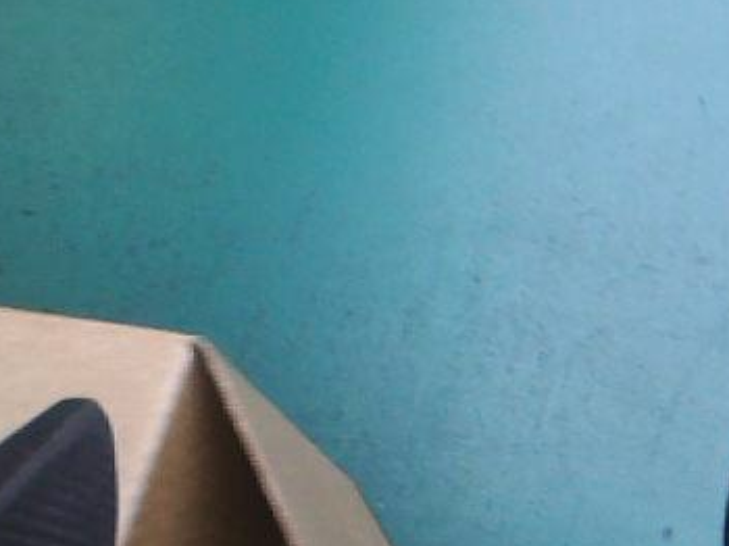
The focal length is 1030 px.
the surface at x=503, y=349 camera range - 0.394m
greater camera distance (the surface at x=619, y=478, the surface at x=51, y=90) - the surface at x=51, y=90
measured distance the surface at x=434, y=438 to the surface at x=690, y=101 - 0.171m
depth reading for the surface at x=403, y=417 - 0.394m
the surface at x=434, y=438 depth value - 0.389m
